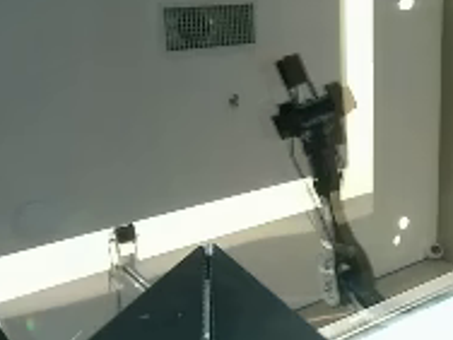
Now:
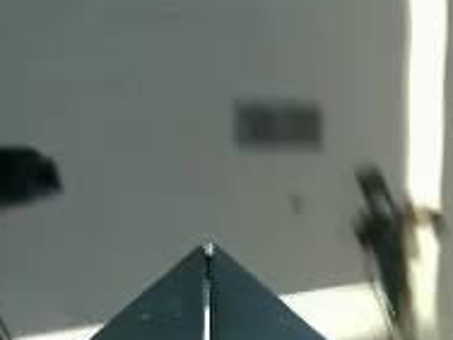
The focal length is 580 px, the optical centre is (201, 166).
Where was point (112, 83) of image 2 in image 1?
out of view
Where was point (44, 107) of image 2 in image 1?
out of view
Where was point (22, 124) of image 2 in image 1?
out of view
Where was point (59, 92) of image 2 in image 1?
out of view
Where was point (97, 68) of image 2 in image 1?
out of view
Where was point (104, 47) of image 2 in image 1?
out of view
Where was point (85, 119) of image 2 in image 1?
out of view
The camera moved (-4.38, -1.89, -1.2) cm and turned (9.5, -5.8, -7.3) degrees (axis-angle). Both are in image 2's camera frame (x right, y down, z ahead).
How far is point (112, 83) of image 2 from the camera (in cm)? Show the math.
In image 1: out of view, so can't triangulate
Depth ≈ 34.9 cm
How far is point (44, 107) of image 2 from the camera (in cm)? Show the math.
In image 1: out of view, so can't triangulate
Depth ≈ 33.8 cm
